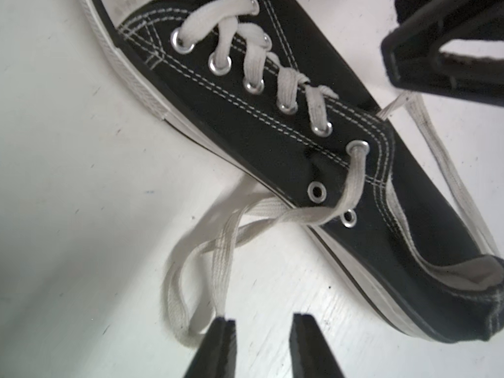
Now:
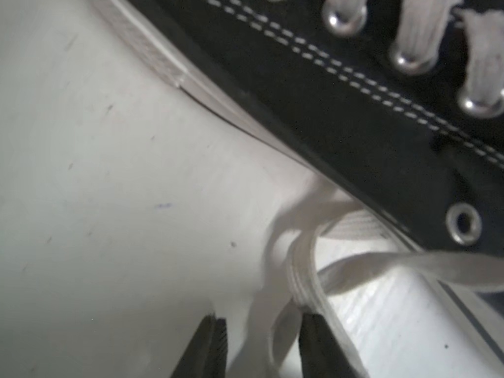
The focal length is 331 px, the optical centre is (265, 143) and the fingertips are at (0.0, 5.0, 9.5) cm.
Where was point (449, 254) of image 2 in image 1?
[308, 208]
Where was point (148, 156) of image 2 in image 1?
[141, 160]
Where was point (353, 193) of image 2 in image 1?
[261, 179]
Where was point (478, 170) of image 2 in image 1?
[324, 164]
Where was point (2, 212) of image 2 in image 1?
[48, 193]
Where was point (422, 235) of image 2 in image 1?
[297, 200]
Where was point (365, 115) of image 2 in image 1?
[267, 136]
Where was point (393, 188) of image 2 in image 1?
[281, 174]
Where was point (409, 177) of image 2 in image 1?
[289, 168]
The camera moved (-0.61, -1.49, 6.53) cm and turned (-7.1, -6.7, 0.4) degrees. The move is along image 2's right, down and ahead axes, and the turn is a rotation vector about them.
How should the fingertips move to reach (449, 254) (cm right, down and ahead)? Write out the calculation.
In image 1: (308, 208)
Lens distortion: small
Without the rotation = (308, 208) rotated by (7.1, 6.7, -0.4) degrees = (347, 167)
Shift in x = 347 - 449 = -102 px
Pixels from centre = 347 - 265 = 82 px
Depth = (focal length * move right - pixels from centre * move ahead) / shift = (331 * (-0.61) - 82 * 6.53) / (-102) = (-201.91 - 535.46) / (-102) = -737.37 / (-102) = 7.2 cm
Right of the camera = (x - centre x) * depth / focal length = (449 - 265) * 7.2 / 331 = 4.0 cm
Down from the camera = (y - centre y) * depth / focal length = (254 - 143) * 7.2 / 331 = 2.4 cm
From the fingertips = (right, down, depth) - fingertips = (4.0, 2.4, 7.2) - (0.0, 5.0, 9.5) = (4.0, -2.6, -2.3) cm
If I closed now, would that point be between the fingertips? no
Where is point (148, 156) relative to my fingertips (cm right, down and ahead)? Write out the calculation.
In image 1: (141, 160)
Lens distortion: small
Without the rotation = (141, 160) rotated by (7.1, 6.7, -0.4) degrees = (183, 120)
Shift in y = 120 - 156 = -36 px
Pixels from centre = 120 - 143 = -23 px
Depth = (focal length * move down - pixels from centre * move ahead) / shift = (331 * (-1.49) - (-23) * 6.53) / (-36) = (-493.19 - (-150.19)) / (-36) = -343 / (-36) = 9.5 cm
Right of the camera = (x - centre x) * depth / focal length = (148 - 265) * 9.5 / 331 = -3.4 cm
Down from the camera = (y - centre y) * depth / focal length = (156 - 143) * 9.5 / 331 = 0.4 cm
From the fingertips = (right, down, depth) - fingertips = (-3.4, 0.4, 9.5) - (0.0, 5.0, 9.5) = (-3.4, -4.6, 0.0) cm
If I closed now, would that point be between the fingertips? no
